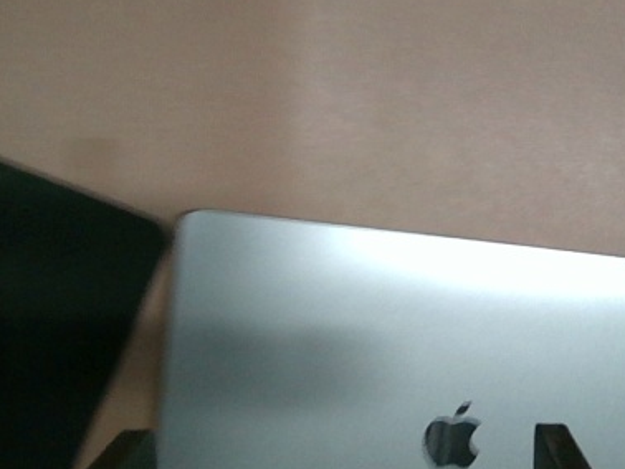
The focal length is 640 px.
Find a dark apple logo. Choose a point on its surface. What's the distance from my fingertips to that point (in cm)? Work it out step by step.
Where the fingertips would meet: at (348, 440), depth ≈ 16.4 cm
Dark apple logo: at (447, 435), depth ≈ 34.8 cm
Forward = object depth - fingertip depth = 34.8 - 16.4 = 18.4 cm
Right of the fingertips ≈ 4.2 cm
Down from the fingertips ≈ 6.7 cm
Distance = √(forward² + right² + down²) = √(18.4² + 4.2² + 6.7²) = 20.0 cm
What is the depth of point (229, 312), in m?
0.331
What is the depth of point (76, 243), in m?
0.326
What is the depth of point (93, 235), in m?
0.327
